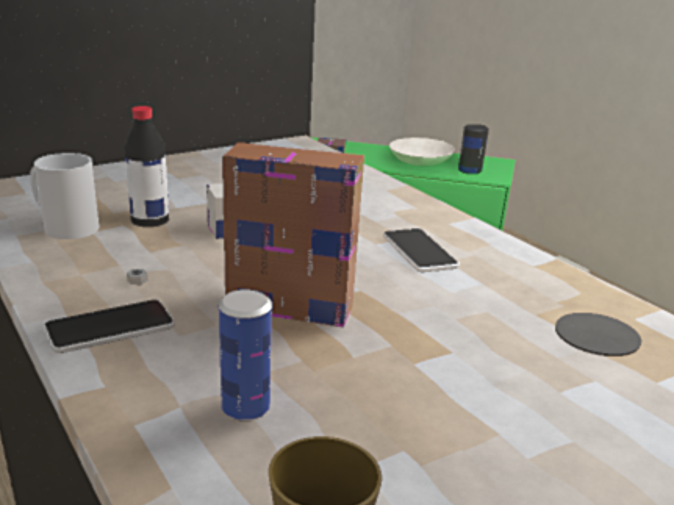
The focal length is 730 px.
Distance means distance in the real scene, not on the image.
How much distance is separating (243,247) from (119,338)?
0.193 metres

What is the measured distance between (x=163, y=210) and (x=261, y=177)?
0.387 metres

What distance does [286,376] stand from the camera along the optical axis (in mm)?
837

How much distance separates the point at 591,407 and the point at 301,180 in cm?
41.8

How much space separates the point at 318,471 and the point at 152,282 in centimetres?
52.3

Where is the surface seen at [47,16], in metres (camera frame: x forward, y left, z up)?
(1.336, 0.530, 0.431)

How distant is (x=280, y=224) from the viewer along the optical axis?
0.904 metres

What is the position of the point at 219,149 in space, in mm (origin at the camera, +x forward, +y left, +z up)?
(1623, 262, 228)

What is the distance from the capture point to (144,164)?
3.825ft

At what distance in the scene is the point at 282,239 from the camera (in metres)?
0.912

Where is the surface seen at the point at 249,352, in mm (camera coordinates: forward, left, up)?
(715, 88, -100)

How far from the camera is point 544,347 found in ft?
3.050

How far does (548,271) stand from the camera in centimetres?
113.5

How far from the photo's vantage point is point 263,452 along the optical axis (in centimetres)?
71.2

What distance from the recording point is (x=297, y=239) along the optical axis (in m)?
0.908

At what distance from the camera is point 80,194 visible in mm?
1134
